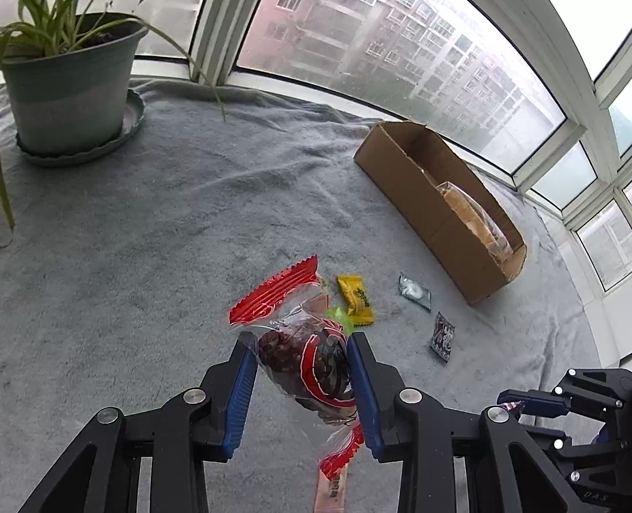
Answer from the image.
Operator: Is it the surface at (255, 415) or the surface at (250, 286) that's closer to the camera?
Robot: The surface at (255, 415)
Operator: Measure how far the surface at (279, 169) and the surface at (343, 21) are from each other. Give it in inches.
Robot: Roughly 11 in
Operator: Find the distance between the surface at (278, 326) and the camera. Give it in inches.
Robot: Roughly 4 in
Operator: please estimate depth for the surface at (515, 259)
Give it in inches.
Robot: Roughly 14 in
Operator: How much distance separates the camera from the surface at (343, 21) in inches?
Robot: Roughly 13 in
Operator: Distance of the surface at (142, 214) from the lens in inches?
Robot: Roughly 8 in
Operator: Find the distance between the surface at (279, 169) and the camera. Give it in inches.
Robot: Roughly 12 in
